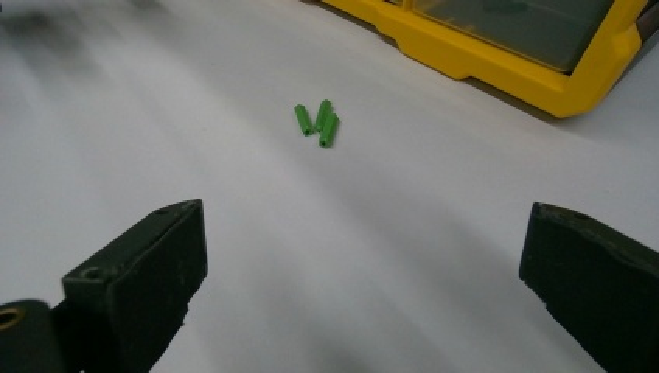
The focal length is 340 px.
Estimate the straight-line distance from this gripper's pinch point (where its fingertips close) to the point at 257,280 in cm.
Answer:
6.5

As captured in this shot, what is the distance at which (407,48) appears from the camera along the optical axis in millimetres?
247

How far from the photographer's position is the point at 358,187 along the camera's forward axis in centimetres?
17.8

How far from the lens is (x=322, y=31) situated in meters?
0.28

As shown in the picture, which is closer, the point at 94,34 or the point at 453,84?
the point at 453,84

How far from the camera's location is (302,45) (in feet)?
0.89

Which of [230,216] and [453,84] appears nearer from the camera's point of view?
[230,216]

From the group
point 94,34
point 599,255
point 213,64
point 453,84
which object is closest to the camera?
point 599,255

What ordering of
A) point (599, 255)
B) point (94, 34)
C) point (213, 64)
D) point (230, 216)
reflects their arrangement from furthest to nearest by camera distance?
point (94, 34) → point (213, 64) → point (230, 216) → point (599, 255)

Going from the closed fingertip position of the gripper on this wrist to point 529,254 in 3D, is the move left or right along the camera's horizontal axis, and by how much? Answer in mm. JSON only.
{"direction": "right", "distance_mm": 44}

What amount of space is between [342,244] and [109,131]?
6.87 inches

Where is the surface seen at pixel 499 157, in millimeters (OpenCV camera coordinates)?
(95, -16, 187)

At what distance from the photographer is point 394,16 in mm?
243

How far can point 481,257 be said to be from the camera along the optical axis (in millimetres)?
150

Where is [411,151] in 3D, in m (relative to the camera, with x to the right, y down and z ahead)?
(0.047, -0.020, 0.193)

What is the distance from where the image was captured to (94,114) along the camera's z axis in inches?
9.17

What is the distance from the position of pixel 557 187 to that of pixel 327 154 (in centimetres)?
12.1

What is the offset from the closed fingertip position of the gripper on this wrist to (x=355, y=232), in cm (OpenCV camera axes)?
(0.4, 1.5, 4.9)

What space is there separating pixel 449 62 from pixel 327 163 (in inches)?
4.51

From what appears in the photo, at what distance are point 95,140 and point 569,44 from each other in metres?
0.28

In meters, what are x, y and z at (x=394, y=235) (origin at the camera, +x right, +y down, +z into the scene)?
(0.031, 0.023, 0.159)

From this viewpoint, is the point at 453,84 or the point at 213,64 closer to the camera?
the point at 453,84

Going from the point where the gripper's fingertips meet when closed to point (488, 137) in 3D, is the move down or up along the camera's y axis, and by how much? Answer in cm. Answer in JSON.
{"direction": "up", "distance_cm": 3.5}

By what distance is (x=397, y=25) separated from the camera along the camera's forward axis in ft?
0.80

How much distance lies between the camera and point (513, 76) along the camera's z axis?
198mm

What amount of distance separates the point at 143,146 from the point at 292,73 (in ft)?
0.37

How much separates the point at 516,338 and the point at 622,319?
0.237ft
